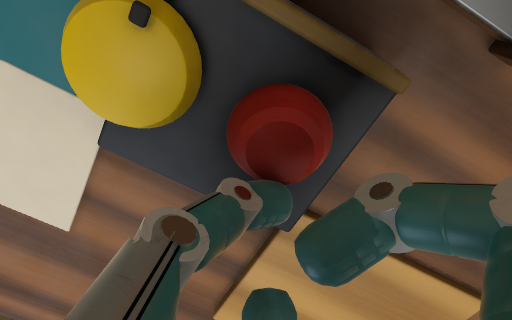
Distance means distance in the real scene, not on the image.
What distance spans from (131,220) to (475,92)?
21.8 centimetres

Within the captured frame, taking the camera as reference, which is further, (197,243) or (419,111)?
(419,111)

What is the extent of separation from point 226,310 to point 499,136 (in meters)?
0.211

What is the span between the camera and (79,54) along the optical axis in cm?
11.3

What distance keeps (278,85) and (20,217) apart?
208mm

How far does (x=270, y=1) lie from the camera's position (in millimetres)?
113

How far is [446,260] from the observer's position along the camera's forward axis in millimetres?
230

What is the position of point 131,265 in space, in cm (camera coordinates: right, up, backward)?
(-2.6, -2.2, -6.9)

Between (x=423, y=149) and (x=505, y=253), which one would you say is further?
(x=423, y=149)

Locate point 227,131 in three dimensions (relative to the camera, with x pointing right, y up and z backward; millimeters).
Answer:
(-12, 12, -137)

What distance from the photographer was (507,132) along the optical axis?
0.184m

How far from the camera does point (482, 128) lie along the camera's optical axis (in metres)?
0.183

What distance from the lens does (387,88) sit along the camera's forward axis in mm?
130

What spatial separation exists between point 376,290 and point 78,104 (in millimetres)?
224

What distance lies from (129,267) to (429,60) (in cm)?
16.6

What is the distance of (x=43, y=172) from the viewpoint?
20.7cm

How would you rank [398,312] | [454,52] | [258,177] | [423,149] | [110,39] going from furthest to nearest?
[398,312]
[423,149]
[454,52]
[258,177]
[110,39]

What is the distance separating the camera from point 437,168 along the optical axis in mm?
196

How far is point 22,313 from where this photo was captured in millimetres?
277

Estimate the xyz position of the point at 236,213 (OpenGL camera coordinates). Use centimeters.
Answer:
(-0.6, -1.6, -10.3)

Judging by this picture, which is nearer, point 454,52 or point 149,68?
point 149,68

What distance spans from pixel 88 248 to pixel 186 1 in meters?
0.195

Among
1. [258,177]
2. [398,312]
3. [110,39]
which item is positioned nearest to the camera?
[110,39]
